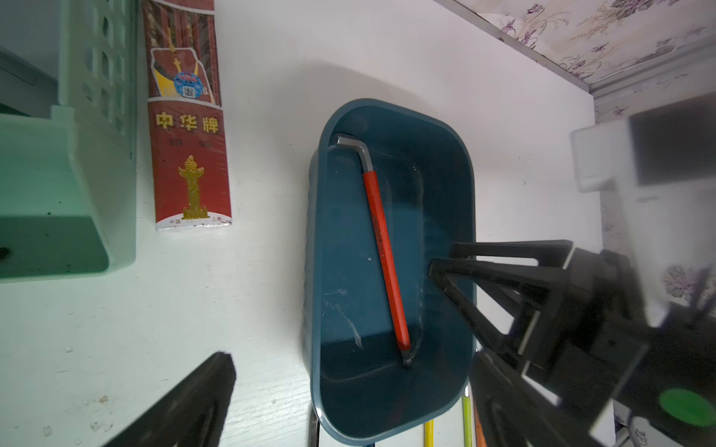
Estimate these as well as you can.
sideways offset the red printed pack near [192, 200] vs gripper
left 11.7 cm
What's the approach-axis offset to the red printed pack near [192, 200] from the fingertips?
10.7 cm
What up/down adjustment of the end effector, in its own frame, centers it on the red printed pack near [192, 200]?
up 1.7 cm
